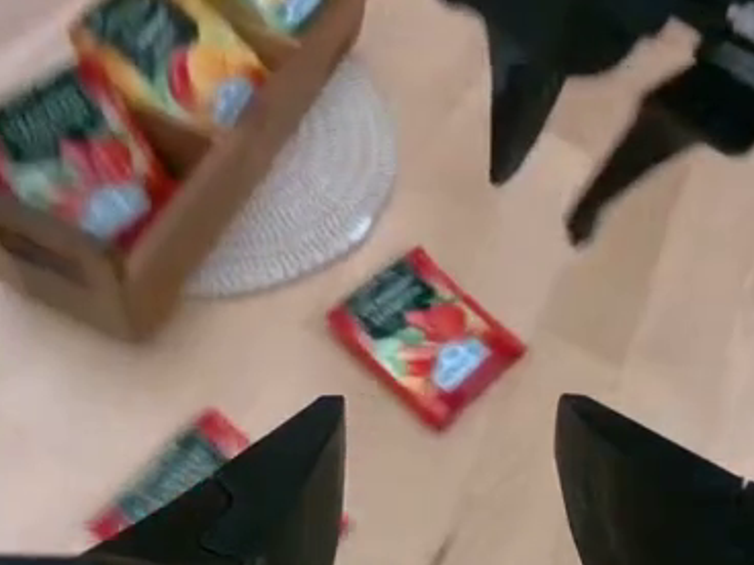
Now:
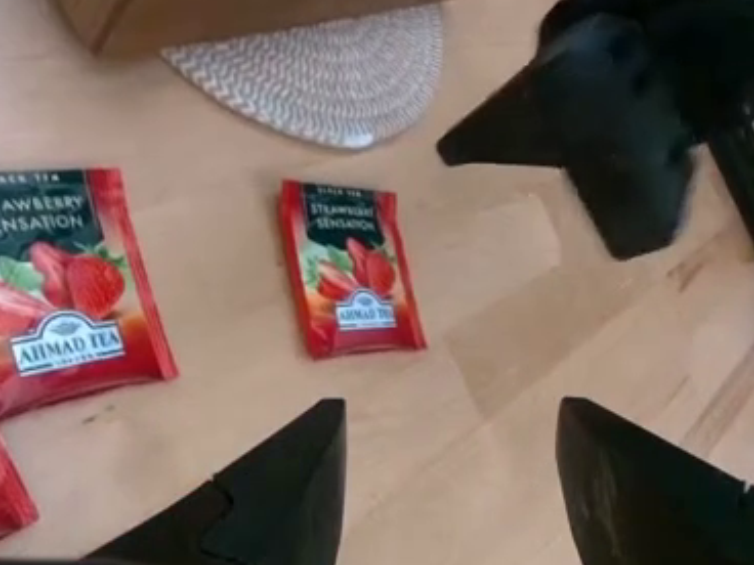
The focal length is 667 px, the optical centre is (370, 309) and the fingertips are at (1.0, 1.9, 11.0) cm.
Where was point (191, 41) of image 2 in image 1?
[194, 268]
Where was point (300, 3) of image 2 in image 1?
[242, 176]
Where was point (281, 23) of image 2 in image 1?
[244, 195]
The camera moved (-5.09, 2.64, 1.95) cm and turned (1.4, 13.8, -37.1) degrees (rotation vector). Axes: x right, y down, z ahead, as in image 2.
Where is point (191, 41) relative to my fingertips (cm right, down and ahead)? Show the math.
Same point in image 1: (194, 268)
Lens distortion: small
Corrected for the turn = (194, 268) rotated by (-1.4, -13.8, 37.1) degrees = (83, 121)
Shift in x = 83 - 191 = -108 px
Pixels from centre = 83 - 370 = -287 px
Depth = (focal length × move right - pixels from centre × move ahead) / shift = (667 × (-5.09) - (-287) × 1.95) / (-108) = (-3395.03 - (-559.65)) / (-108) = -2835.38 / (-108) = 26.3 cm
Right of the camera = (x - centre x) × depth / focal length = (191 - 370) × 26.3 / 667 = -7.1 cm
Down from the camera = (y - centre y) × depth / focal length = (41 - 309) × 26.3 / 667 = -10.6 cm
From the fingertips = (right, down, depth) - fingertips = (-7.1, -10.6, 26.3) - (1.0, 1.9, 11.0) = (-8.1, -12.5, 15.3) cm
Between the fingers? no
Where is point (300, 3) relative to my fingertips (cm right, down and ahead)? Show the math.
Same point in image 1: (242, 176)
Lens distortion: small
Corrected for the turn = (242, 176) rotated by (-1.4, -13.8, 37.1) degrees = (188, 80)
Shift in x = 188 - 300 = -112 px
Pixels from centre = 188 - 370 = -182 px
Depth = (focal length × move right - pixels from centre × move ahead) / shift = (667 × (-5.09) - (-182) × 1.95) / (-112) = (-3395.03 - (-354.9)) / (-112) = -3040.13 / (-112) = 27.1 cm
Right of the camera ≈ -2.9 cm
Down from the camera ≈ -12.6 cm
From the fingertips = (right, down, depth) - fingertips = (-2.9, -12.6, 27.1) - (1.0, 1.9, 11.0) = (-3.9, -14.5, 16.1) cm
Between the fingers? no
